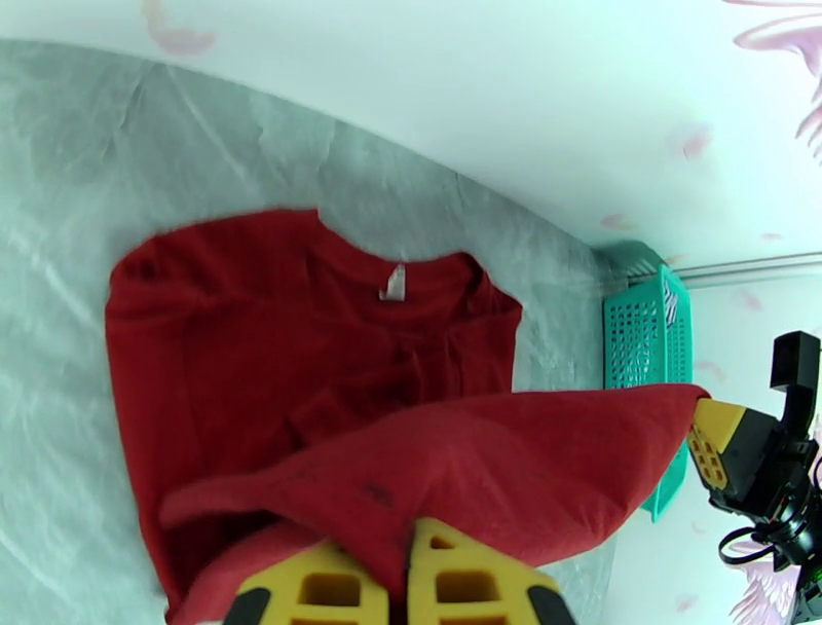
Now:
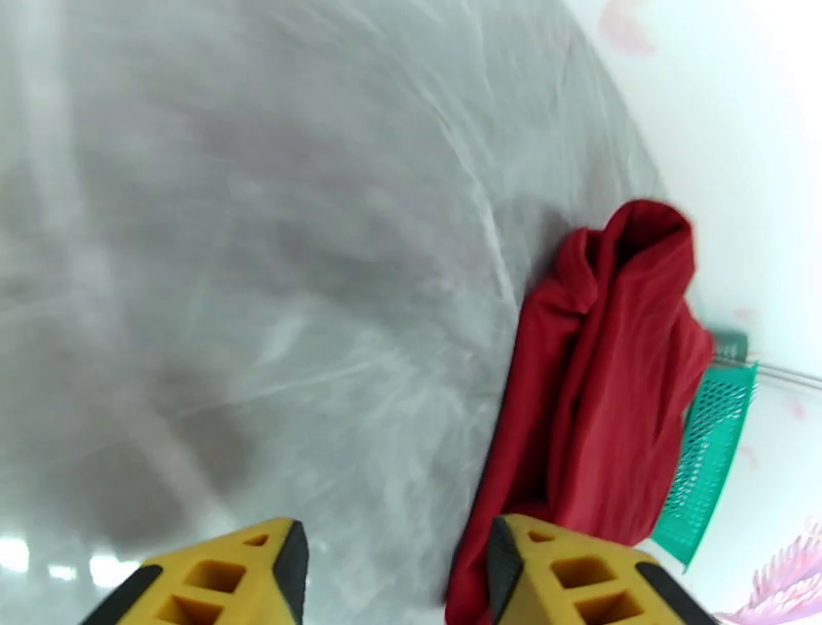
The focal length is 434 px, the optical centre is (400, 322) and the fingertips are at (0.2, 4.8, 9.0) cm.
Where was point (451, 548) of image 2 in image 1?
[133, 520]
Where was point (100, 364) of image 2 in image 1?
out of view
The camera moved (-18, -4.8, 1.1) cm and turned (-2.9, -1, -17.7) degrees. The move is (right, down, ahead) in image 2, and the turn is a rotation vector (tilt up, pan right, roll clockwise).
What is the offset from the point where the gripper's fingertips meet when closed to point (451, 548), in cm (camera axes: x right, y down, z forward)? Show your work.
Same point in image 1: (133, 520)
Lens distortion: too large to triangulate
Estimated depth: about 16.5 cm
Right of the camera: about 2.2 cm
Down from the camera: about 9.6 cm
Offset = (right, down, depth) - fingertips = (2.2, 9.6, 16.5) - (0.2, 4.8, 9.0) = (2.0, 4.8, 7.5) cm
Between the fingers? no
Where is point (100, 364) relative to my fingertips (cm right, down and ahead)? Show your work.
Same point in image 1: out of view, so can't triangulate
Estimated depth: about 7.1 cm
Right of the camera: about -6.1 cm
Down from the camera: about 0.9 cm
Offset = (right, down, depth) - fingertips = (-6.1, 0.9, 7.1) - (0.2, 4.8, 9.0) = (-6.3, -3.9, -1.9) cm
Between the fingers? no
